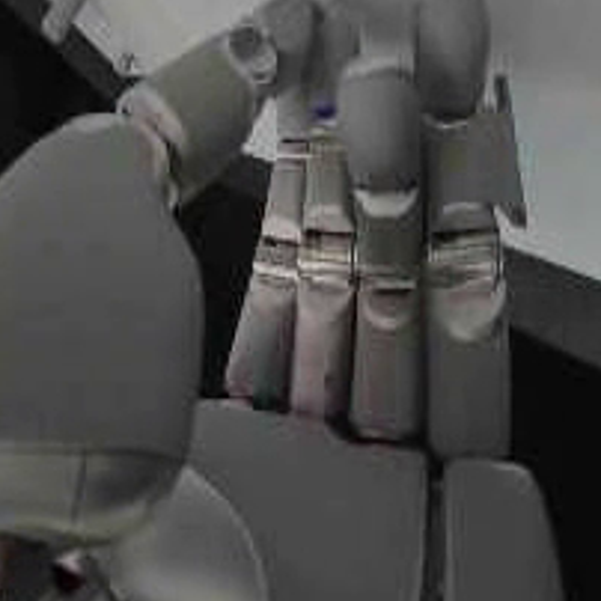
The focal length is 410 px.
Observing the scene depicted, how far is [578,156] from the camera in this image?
117 millimetres

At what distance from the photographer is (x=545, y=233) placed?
16.4cm

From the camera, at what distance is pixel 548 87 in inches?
4.00

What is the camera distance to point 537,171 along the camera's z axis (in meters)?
0.14

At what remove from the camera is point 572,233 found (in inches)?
5.96

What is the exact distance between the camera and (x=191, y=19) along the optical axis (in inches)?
6.64

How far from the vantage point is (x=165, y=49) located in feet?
0.70

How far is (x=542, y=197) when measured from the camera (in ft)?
0.48

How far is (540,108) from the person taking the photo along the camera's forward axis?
11.0cm
